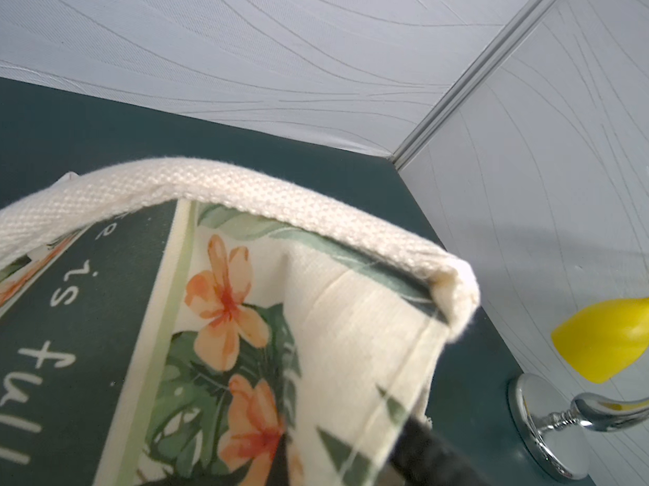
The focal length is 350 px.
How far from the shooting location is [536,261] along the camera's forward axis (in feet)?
2.170

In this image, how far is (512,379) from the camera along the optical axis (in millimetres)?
608

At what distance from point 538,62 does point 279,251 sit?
744 millimetres

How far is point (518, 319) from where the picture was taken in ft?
2.229

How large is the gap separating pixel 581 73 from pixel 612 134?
10.9 cm

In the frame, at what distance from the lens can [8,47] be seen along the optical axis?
0.357 m

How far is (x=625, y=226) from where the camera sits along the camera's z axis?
0.576 meters

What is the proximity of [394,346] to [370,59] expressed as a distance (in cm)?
59.5

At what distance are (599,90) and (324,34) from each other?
1.464 ft

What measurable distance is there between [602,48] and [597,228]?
0.265 meters

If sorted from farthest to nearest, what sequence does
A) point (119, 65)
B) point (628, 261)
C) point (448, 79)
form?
1. point (448, 79)
2. point (628, 261)
3. point (119, 65)

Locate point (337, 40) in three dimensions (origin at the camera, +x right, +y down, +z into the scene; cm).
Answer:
(1.6, -27.8, 53.3)

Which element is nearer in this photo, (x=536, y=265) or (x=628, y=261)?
(x=628, y=261)

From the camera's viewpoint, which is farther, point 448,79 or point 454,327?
point 448,79

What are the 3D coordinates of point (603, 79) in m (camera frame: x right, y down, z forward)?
(0.436, -0.239, 0.598)

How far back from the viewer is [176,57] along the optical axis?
44.6 centimetres

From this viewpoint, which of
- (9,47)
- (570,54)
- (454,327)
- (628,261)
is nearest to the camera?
(454,327)

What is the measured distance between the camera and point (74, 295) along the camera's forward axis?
110mm

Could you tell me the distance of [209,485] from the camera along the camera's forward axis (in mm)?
89

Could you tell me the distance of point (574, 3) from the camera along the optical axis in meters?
0.627

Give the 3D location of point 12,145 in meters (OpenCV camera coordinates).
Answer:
(-0.313, -0.091, 0.331)

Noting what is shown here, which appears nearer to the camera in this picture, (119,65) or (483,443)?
(119,65)

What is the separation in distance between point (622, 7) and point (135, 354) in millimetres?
790
